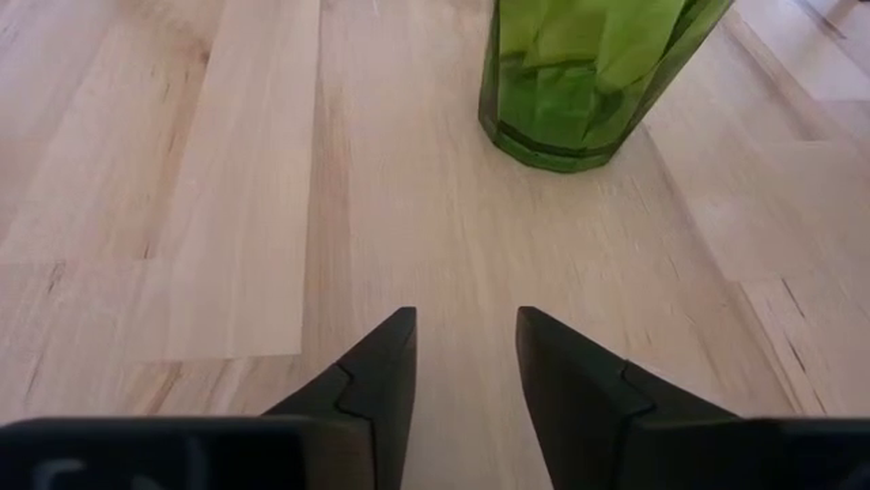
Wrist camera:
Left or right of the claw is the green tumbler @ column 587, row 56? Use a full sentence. Relative to my fingers, the green tumbler @ column 587, row 56 is on my right.
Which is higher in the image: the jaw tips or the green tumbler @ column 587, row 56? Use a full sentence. In the image, the green tumbler @ column 587, row 56 appears higher than the jaw tips.
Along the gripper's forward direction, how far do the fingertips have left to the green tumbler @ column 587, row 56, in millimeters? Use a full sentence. The approach depth from the fingertips to the green tumbler @ column 587, row 56 is about 46 mm.
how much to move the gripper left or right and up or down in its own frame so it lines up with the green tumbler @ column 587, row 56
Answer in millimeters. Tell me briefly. You'd move 36 mm to the right and 63 mm up.
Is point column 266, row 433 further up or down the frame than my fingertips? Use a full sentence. In the frame, point column 266, row 433 appears further down.
